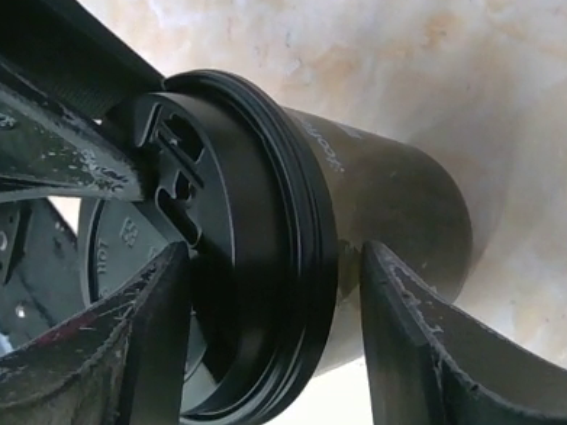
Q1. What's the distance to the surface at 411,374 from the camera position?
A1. ~0.087 metres

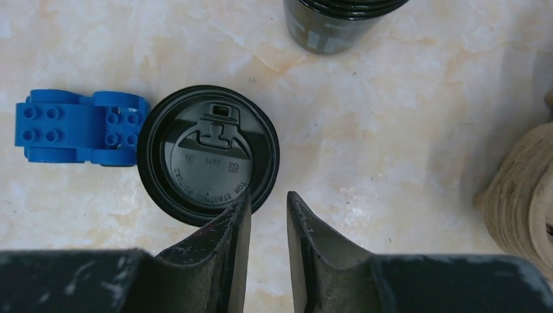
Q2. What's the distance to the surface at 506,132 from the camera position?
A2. ~0.240 metres

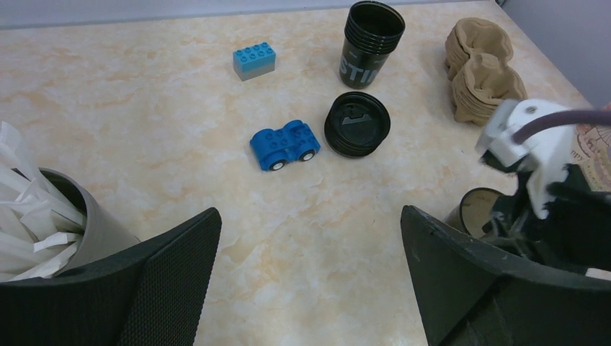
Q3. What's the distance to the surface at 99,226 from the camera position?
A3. ~0.252 metres

